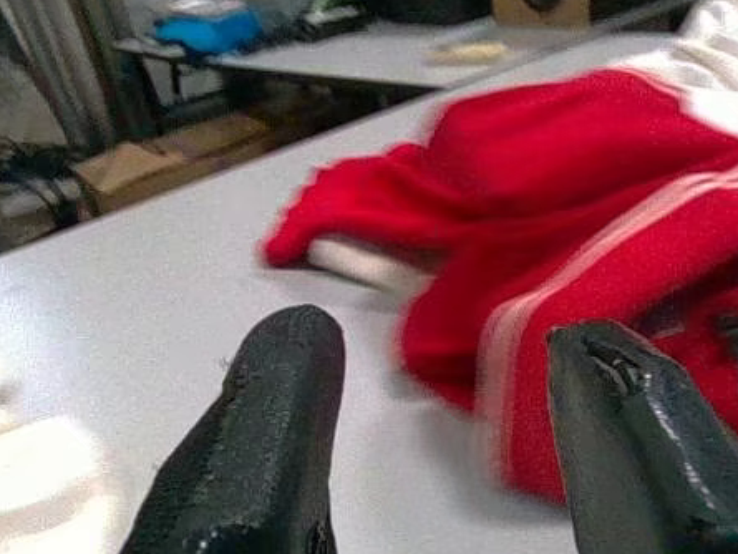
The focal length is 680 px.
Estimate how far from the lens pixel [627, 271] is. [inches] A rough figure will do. Approximately 9 in
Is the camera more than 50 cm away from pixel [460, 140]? No
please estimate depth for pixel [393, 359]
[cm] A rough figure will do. Approximately 39 cm
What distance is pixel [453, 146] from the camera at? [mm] Approximately 305 mm
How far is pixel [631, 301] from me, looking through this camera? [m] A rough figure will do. Approximately 0.23 m
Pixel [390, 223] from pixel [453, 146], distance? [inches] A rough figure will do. Approximately 6 in
